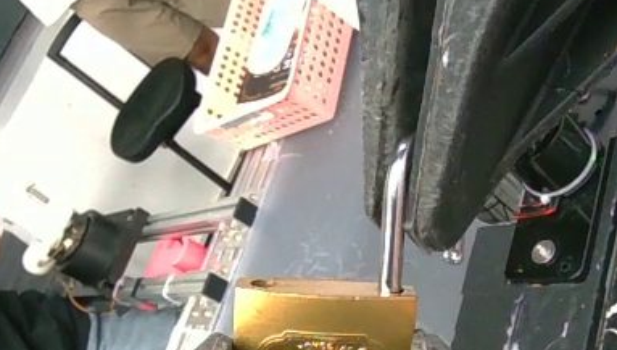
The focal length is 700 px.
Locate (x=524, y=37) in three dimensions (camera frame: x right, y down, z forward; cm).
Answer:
(4.2, -2.6, 13.6)

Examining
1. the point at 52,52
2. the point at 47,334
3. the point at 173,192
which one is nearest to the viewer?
the point at 47,334

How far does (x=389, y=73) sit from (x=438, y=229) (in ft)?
0.105

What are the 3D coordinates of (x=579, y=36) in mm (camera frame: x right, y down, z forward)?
(60, -30, 155)

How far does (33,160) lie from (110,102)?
0.945 ft

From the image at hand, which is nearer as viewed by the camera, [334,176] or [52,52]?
[334,176]

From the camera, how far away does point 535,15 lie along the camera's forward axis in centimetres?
13.7

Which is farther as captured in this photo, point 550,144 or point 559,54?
point 550,144

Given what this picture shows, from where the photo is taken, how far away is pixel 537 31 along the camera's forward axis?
13.7cm

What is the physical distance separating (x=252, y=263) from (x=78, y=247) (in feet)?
1.168

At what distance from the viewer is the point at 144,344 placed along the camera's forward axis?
106.0cm

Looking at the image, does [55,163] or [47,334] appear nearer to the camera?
[47,334]

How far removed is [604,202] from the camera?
0.514 metres

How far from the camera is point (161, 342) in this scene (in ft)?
3.392

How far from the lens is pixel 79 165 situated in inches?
88.11

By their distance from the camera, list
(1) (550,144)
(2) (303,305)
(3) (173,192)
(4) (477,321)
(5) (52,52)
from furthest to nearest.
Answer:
1. (3) (173,192)
2. (5) (52,52)
3. (4) (477,321)
4. (1) (550,144)
5. (2) (303,305)

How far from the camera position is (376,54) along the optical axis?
0.451ft

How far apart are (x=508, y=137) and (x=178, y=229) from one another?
92.5 cm

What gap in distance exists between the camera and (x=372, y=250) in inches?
27.36

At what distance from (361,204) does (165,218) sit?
1.424ft

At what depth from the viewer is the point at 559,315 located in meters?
0.493

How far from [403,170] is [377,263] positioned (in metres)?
0.550

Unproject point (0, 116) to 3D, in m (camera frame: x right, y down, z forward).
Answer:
(-0.903, -0.163, 2.164)
